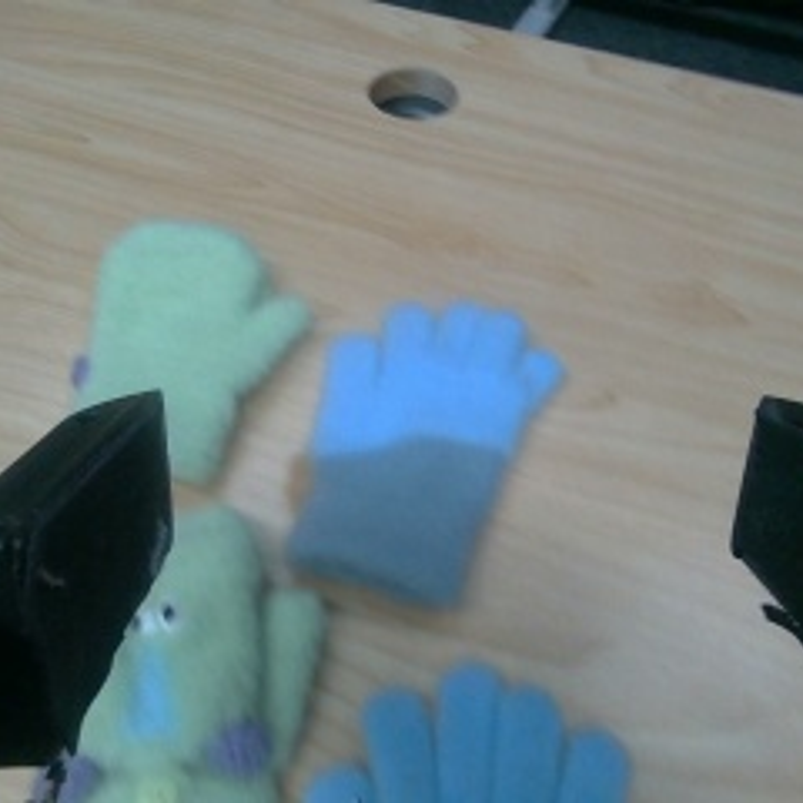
**Question:** the blue glove, width
**Answer:** 7.0 centimetres

**Question:** The blue glove seen at (x=419, y=446) to the green mitten seen at (x=182, y=336), how far?
**Answer:** 9.7 centimetres

